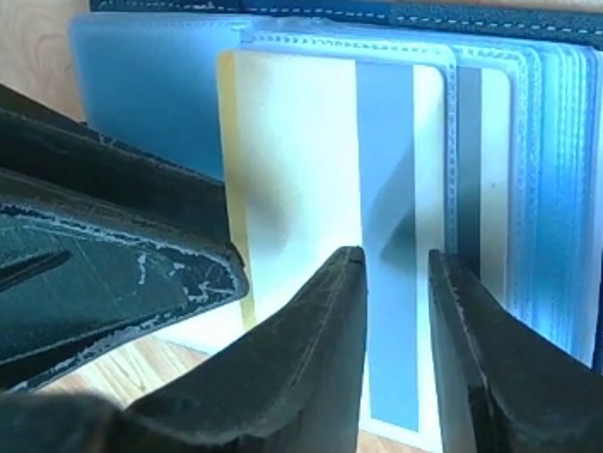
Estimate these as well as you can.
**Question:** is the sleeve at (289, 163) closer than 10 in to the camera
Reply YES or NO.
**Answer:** YES

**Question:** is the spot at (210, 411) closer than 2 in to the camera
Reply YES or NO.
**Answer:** NO

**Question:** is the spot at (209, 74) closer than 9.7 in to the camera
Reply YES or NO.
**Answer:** YES

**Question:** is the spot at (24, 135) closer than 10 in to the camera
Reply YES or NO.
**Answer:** YES

